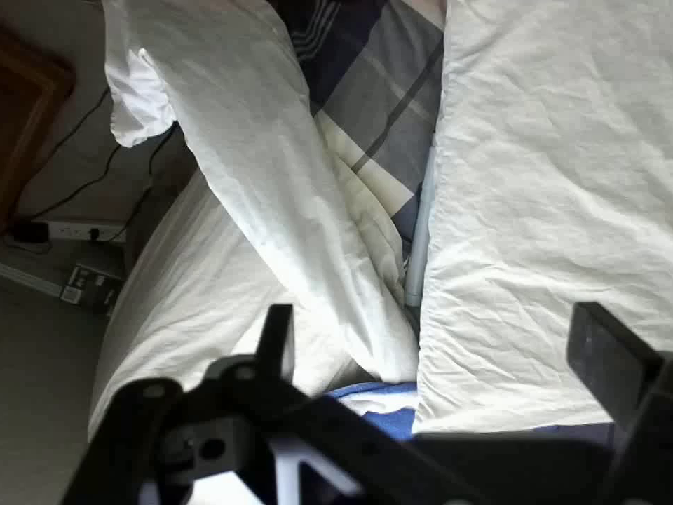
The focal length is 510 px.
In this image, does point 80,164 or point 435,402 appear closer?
point 435,402

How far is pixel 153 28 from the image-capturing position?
0.50m

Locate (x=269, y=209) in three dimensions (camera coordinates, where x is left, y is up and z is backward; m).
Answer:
(0.072, 0.047, -0.556)

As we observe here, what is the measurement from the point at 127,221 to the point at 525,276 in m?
1.02

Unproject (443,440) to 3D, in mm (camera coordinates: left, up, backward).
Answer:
(-19, -34, -93)

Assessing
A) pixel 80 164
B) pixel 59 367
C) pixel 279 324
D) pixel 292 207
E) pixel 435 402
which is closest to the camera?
pixel 279 324

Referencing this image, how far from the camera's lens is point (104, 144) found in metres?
1.20

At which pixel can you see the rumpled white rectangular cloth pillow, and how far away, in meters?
(586, 203), 0.535 meters

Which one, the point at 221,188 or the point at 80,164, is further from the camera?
the point at 80,164

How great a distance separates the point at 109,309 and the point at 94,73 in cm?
54.5

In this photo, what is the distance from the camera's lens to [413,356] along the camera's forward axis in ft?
2.31

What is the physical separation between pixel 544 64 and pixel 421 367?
372 millimetres

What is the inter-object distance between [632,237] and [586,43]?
0.21 metres

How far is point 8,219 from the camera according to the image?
1.22 m

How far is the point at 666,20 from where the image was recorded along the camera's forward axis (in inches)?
18.56

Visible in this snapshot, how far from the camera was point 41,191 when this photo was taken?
3.996 feet

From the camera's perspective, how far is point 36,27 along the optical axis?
1.06 metres

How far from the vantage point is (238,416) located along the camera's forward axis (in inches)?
4.21
